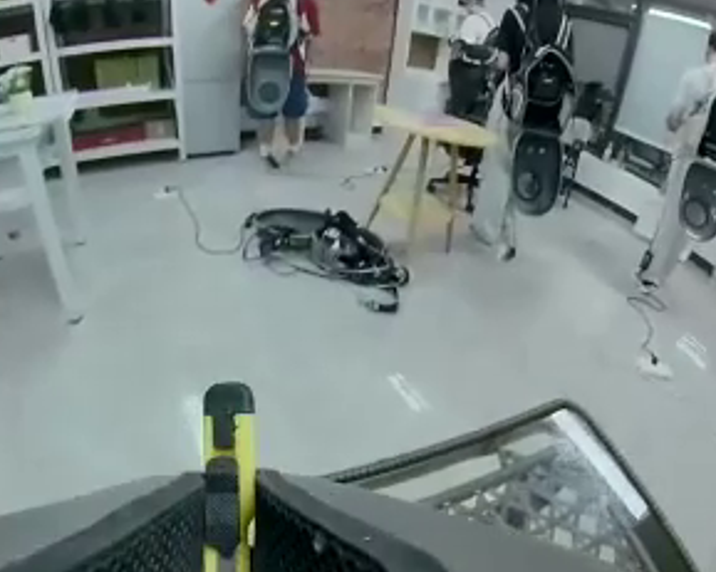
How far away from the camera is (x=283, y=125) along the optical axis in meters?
2.831

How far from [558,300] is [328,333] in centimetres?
134.2

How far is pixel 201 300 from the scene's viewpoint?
1488 mm

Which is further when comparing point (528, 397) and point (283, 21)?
point (283, 21)

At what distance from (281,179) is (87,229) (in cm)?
147.2

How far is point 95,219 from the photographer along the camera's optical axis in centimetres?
188.2

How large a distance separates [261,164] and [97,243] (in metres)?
1.649

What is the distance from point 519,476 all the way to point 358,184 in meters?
2.679

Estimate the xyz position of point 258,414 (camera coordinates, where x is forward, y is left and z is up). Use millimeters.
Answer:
(1123, 297, -412)

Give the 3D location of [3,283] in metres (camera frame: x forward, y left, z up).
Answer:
(1.260, 1.665, 0.024)

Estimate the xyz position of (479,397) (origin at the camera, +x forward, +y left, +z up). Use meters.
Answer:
(1.397, -0.455, -0.398)

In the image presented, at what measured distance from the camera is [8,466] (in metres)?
0.700

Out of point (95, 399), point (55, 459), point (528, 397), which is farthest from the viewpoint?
point (528, 397)

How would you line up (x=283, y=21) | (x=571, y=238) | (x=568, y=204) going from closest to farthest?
(x=283, y=21), (x=571, y=238), (x=568, y=204)

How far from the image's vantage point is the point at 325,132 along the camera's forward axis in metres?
3.936

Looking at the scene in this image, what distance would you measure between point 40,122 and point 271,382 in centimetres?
118.9

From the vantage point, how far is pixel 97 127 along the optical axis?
2488 millimetres

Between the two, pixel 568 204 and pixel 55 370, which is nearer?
pixel 55 370

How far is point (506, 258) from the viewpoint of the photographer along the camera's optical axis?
92.45 inches

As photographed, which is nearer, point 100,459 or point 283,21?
point 100,459

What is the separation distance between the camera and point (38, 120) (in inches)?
34.35

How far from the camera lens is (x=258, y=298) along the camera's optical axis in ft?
5.194

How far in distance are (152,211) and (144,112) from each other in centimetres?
134.7
